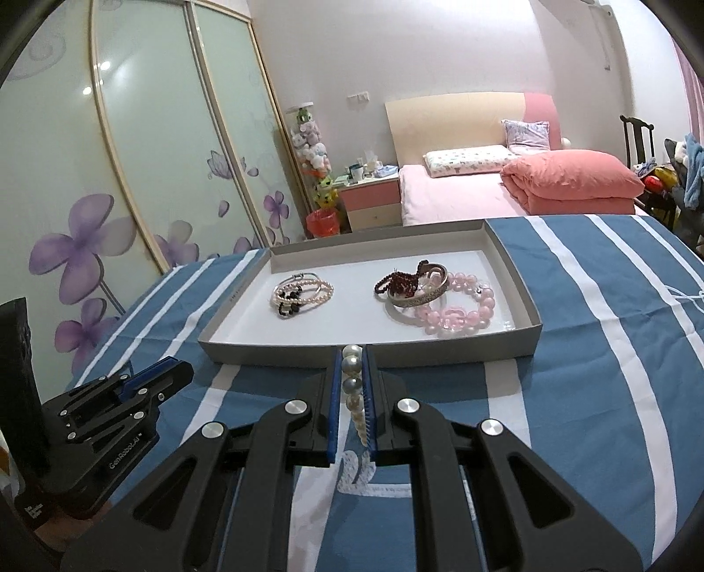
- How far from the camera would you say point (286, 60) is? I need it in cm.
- It's about 162.6 cm away.
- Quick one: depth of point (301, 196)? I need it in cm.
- 225.6 cm, roughly.
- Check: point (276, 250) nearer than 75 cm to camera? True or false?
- true
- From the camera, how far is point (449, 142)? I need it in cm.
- 179.3 cm.
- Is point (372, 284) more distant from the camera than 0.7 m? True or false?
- false
